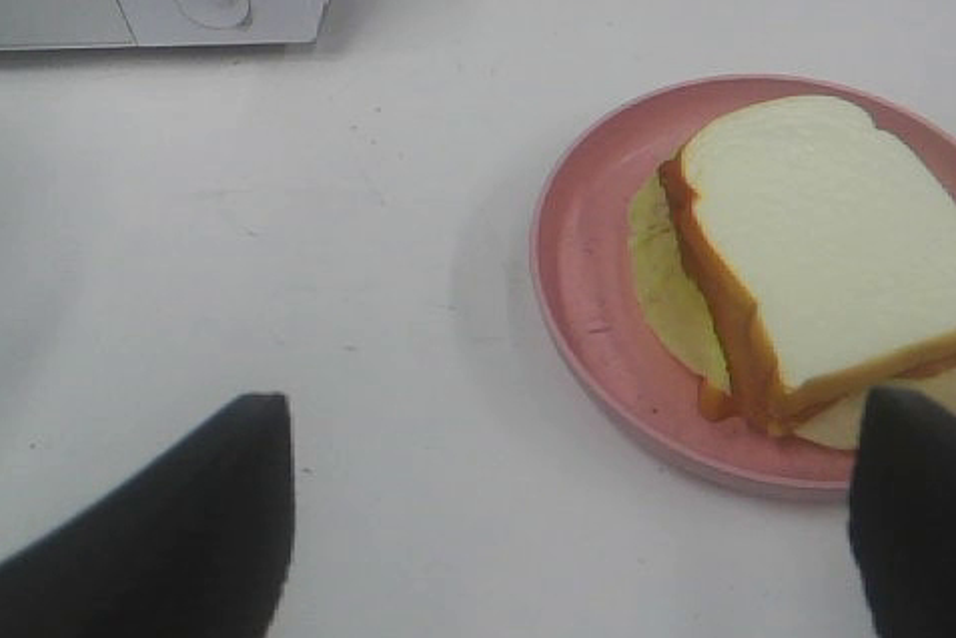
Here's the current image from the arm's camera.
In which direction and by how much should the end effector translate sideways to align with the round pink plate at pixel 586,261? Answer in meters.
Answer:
0.012 m right.
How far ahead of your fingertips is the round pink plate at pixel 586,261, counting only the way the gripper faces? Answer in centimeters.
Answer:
~30.2 cm.
